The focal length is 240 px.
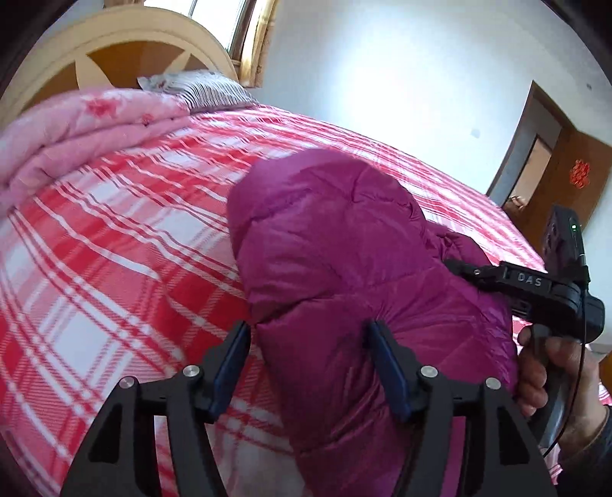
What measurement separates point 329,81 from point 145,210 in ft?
7.277

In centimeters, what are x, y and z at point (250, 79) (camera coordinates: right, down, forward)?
(-41.7, -133.2, 127.8)

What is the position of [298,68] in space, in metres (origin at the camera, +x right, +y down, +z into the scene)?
(-0.097, -1.838, 1.647)

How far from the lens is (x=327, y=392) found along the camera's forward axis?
0.094 m

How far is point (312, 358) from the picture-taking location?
3.97 inches

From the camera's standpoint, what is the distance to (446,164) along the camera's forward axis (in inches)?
75.20

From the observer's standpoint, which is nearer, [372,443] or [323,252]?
[372,443]

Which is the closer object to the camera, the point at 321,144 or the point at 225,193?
the point at 225,193

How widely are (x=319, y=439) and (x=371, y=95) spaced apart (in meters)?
2.361

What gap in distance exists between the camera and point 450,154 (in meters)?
1.839

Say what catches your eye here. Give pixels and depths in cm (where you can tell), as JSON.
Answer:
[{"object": "pink quilt", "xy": [77, 130]}, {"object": "magenta puffer jacket", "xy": [344, 268], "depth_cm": 13.0}, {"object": "red plaid bed", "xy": [115, 268], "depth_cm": 15.7}]

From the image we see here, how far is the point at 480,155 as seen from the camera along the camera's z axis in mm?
1727

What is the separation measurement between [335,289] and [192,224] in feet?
0.627

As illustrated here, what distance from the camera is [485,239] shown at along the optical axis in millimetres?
480

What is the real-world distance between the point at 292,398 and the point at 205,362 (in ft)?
0.147

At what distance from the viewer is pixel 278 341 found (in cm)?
10.5

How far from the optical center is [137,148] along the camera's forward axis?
1.197 feet

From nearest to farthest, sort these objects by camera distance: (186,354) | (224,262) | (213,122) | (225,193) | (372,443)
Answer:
(372,443)
(186,354)
(224,262)
(225,193)
(213,122)
